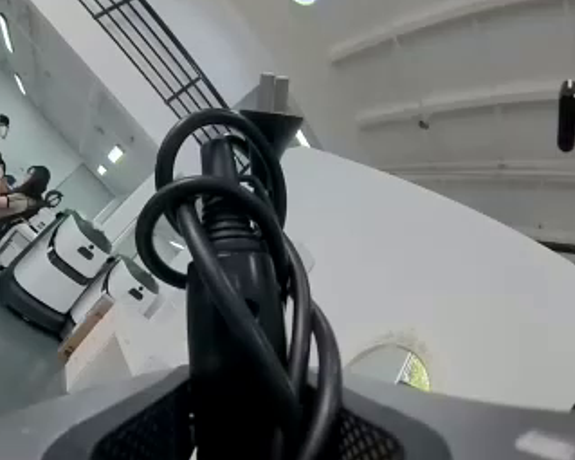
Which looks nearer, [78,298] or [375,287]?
[375,287]

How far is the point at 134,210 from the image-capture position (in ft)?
9.700

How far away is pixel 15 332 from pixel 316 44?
639.3 cm

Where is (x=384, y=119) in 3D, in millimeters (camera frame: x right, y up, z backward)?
(2045, 2235, -5396)

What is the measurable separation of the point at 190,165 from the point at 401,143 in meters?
4.414

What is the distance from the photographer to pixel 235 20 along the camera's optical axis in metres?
3.830

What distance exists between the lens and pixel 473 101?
4.077m

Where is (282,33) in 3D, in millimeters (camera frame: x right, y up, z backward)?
(27, 3610, -4415)

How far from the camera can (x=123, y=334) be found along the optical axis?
4.891 feet

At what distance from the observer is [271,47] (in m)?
4.352

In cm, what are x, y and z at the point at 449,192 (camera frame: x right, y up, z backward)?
(357.3, 81.7, -571.9)

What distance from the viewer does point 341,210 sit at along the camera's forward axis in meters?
2.340

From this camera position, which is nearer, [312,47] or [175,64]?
[175,64]

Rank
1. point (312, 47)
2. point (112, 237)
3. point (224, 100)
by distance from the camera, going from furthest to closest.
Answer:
point (312, 47), point (224, 100), point (112, 237)

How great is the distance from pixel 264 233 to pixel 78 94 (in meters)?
5.198

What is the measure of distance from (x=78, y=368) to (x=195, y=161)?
2.852 metres

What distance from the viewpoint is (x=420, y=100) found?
4.799 meters

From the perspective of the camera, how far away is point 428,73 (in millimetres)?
4336

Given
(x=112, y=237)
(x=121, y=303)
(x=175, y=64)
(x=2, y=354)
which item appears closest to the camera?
(x=2, y=354)

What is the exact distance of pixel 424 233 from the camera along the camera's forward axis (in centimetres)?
171.8

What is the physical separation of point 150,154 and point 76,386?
135.79 inches

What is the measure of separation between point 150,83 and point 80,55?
973 mm
